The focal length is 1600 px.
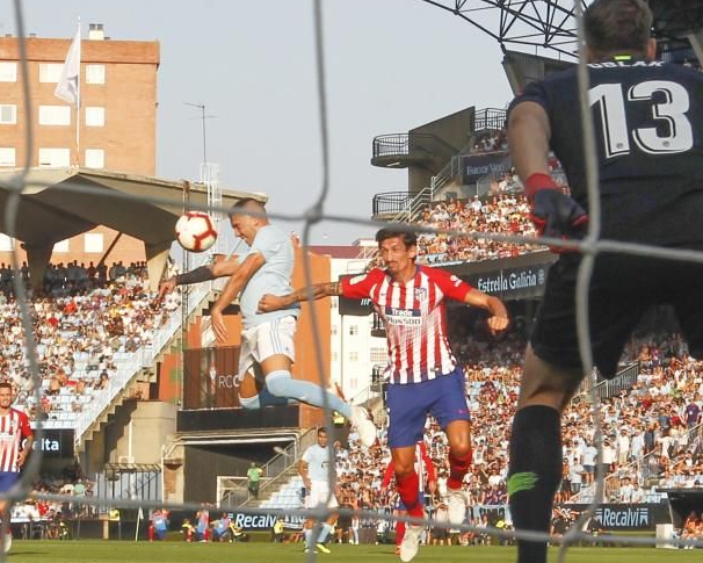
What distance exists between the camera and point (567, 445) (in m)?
25.6

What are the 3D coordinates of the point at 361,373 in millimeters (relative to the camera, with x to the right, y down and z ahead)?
(477, 4433, 77596)

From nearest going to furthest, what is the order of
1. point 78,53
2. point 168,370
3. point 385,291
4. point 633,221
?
1. point 633,221
2. point 385,291
3. point 78,53
4. point 168,370

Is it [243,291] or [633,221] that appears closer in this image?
[633,221]

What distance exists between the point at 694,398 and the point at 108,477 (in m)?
15.5

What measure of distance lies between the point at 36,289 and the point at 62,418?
4.05 metres

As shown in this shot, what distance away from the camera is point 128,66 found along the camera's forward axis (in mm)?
63740

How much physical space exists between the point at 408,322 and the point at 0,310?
29.1 meters

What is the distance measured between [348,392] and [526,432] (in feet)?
201

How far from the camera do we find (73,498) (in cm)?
341

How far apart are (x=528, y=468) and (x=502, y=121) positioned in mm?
36421

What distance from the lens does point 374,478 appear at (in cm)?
2658

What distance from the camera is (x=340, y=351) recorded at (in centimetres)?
7145

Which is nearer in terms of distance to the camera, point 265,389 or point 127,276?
point 265,389

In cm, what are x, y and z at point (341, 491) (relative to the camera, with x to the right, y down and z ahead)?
(-17, 357, 2722)

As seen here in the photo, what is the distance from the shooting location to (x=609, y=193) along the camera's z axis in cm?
440

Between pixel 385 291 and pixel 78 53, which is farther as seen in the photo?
pixel 78 53

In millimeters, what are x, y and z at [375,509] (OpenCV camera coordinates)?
(383, 3666, 25829)

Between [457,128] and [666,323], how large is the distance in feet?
48.3

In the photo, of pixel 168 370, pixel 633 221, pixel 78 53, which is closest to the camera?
pixel 633 221

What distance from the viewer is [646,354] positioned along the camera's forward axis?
2852 cm

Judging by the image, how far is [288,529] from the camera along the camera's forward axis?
26712mm

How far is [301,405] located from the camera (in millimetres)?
38646
